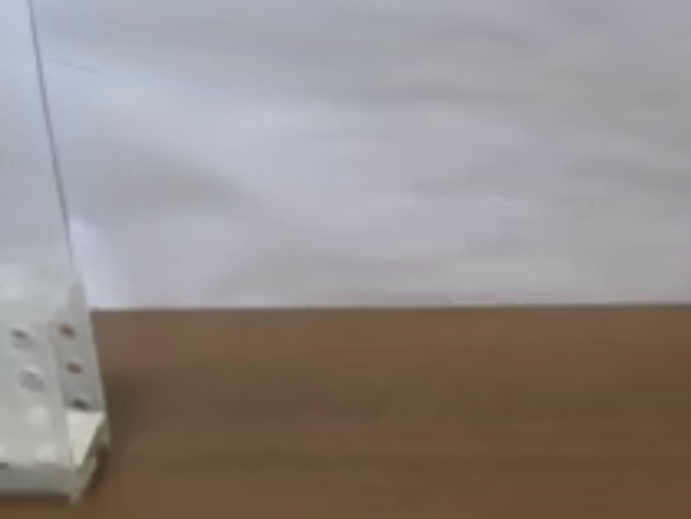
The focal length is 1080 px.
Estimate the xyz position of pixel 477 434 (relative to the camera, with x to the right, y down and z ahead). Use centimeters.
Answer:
(6.6, 8.6, 52.2)

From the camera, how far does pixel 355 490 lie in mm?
484

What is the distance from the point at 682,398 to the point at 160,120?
0.322 meters

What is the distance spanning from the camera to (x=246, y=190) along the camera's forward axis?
0.640 m

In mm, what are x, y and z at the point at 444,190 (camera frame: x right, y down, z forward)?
(60, -40, 631)

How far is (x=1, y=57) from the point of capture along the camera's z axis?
62.0 centimetres

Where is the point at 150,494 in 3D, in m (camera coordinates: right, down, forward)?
(-0.084, 0.105, 0.492)

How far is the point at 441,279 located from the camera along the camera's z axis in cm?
65.3

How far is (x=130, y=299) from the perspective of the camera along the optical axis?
0.670 metres

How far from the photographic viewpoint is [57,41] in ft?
2.014

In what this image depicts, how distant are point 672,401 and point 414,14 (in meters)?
0.248

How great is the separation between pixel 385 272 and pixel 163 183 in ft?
0.444

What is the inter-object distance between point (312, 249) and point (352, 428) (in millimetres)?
147

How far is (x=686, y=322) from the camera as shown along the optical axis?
0.625 meters

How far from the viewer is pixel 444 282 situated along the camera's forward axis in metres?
0.654

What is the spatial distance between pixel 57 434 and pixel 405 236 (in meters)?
0.240

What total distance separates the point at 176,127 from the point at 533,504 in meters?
0.297

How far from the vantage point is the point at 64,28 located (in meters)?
0.611
